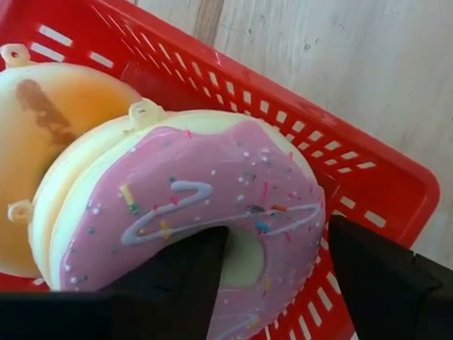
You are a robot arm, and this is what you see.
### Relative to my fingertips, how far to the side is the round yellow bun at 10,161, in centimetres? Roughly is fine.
8 cm left

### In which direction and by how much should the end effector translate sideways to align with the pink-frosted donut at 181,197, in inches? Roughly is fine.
1 in left

